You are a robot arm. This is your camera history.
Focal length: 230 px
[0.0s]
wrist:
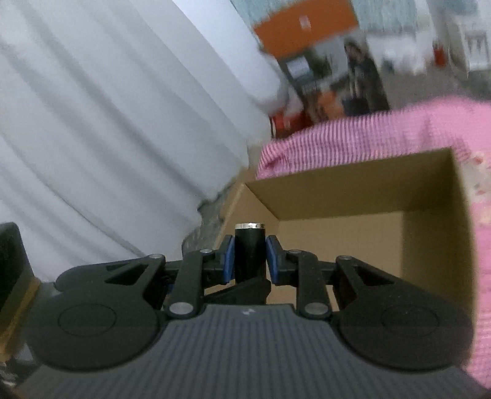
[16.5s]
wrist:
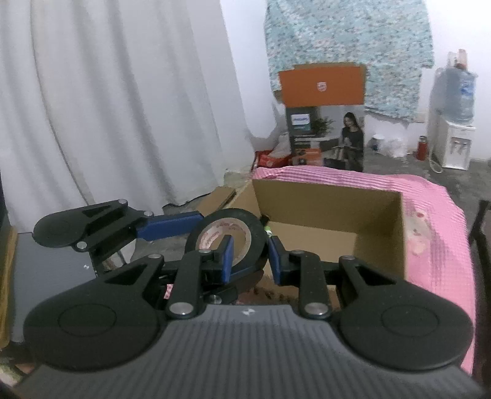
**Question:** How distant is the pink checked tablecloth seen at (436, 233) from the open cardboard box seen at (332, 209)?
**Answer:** Straight line: 25.1 cm.

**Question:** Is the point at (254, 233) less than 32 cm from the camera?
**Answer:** Yes.

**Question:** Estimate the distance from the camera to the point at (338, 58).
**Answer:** Looks like 149.5 cm.

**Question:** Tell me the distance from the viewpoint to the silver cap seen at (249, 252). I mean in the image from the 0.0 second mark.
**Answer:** The camera is 12.9 cm from the silver cap seen at (249, 252).

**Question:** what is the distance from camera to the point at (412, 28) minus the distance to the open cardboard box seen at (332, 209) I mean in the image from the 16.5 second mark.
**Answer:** Around 60.0 cm deeper.

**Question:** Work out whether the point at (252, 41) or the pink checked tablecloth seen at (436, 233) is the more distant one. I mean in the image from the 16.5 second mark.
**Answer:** the point at (252, 41)

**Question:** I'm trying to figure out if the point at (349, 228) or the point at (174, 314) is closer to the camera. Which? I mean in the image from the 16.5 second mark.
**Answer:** The point at (174, 314), I think.

